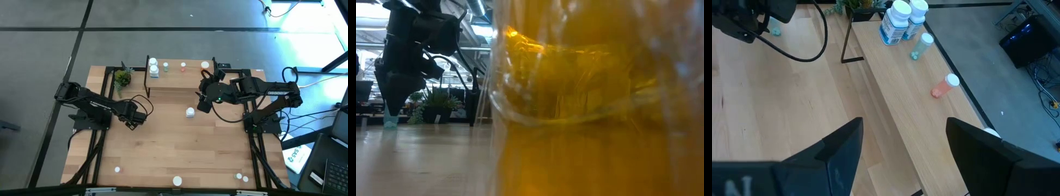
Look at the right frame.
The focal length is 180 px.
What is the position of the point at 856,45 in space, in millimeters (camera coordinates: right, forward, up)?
(-90, 557, 160)

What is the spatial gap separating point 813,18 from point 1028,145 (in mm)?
2389

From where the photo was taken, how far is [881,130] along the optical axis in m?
0.46

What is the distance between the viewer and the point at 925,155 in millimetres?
308

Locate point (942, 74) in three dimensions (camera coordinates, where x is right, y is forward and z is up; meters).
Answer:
(0.134, 0.411, 0.049)

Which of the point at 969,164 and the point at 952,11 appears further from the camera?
the point at 952,11

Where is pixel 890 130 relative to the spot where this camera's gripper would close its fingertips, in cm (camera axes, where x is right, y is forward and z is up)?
(0.4, 35.8, -7.4)

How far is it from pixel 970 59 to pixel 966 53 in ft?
0.31

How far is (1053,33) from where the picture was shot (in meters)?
2.17

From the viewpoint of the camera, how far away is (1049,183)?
45mm

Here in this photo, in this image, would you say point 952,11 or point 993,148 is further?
point 952,11

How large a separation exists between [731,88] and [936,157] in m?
0.46

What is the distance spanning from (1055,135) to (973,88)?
1.21 metres

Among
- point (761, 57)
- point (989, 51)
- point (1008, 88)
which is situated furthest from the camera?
point (989, 51)

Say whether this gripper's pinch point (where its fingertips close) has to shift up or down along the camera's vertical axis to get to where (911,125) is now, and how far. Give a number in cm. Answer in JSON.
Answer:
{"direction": "down", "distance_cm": 3.6}

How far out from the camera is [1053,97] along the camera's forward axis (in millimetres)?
2468

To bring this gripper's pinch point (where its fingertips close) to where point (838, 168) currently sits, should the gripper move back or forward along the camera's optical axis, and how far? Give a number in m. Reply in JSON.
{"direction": "back", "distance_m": 0.038}

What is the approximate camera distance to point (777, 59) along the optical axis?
45.2cm

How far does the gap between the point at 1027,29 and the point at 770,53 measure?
3.06 m

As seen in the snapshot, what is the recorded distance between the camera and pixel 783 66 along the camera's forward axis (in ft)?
1.47

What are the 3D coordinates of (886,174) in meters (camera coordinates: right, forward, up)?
(0.004, 0.415, -0.186)

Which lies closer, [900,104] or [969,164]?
[969,164]

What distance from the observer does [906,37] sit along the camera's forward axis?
41.0 centimetres

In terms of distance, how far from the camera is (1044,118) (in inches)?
86.53

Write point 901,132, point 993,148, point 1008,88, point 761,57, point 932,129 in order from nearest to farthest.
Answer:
point 993,148 < point 901,132 < point 932,129 < point 761,57 < point 1008,88

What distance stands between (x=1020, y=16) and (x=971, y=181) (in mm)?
3640

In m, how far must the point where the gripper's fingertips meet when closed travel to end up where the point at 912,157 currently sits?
0.21
